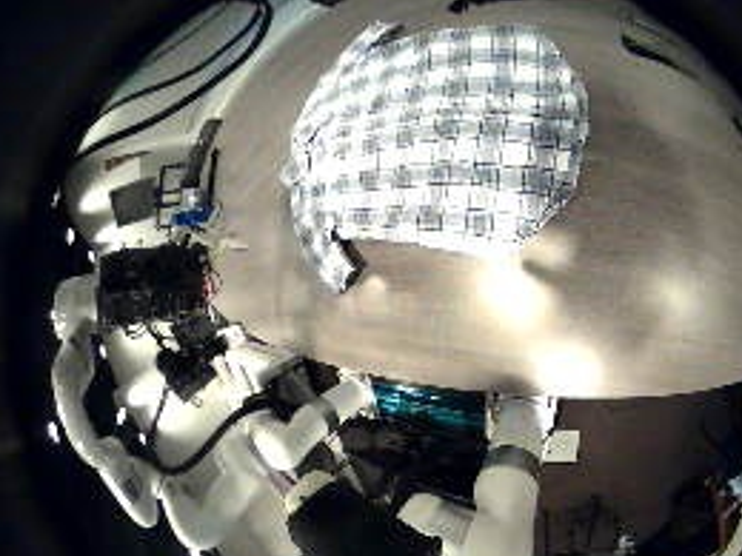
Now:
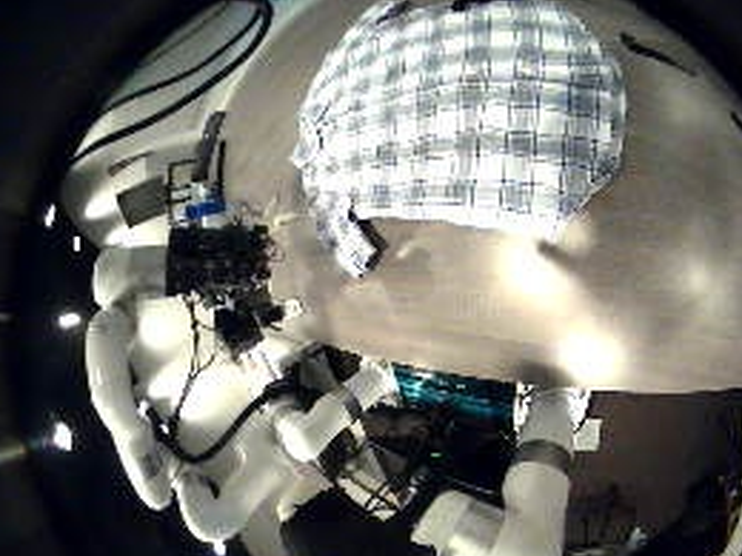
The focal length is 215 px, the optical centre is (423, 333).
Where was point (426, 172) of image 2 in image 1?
[401, 199]
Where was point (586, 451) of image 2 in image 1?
[565, 463]
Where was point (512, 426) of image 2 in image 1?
[483, 435]
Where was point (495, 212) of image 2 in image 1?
[462, 237]
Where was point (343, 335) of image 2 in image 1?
[324, 348]
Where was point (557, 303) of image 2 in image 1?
[518, 318]
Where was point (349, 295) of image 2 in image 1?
[330, 309]
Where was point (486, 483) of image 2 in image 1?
[460, 490]
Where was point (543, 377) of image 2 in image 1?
[508, 387]
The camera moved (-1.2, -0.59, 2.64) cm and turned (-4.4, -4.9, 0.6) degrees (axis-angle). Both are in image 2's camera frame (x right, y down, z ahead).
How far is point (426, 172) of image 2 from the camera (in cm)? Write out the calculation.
Same point in image 1: (401, 199)
Lens distortion: too large to triangulate
Depth ≈ 23.2 cm
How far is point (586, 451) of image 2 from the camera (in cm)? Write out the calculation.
Same point in image 1: (565, 463)
Lens distortion: too large to triangulate
Depth ≈ 105.0 cm
